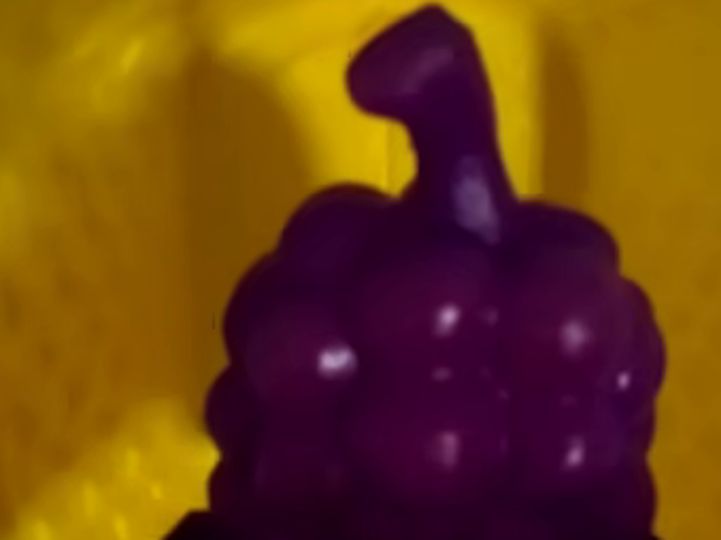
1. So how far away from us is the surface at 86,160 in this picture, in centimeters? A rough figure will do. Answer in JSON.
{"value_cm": 21}
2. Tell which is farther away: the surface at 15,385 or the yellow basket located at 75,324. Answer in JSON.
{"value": "yellow basket located at 75,324"}
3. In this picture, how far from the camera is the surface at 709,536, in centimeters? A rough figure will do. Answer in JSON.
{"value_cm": 20}
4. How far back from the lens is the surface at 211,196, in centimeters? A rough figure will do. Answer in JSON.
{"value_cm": 25}
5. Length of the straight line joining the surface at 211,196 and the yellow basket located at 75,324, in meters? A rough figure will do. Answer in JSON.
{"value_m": 0.07}
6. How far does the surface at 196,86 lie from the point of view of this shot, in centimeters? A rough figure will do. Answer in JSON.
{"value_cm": 24}
